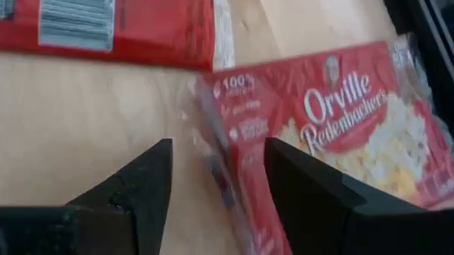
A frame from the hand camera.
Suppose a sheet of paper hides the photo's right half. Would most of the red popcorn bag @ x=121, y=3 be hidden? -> no
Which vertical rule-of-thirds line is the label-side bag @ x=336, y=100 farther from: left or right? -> left
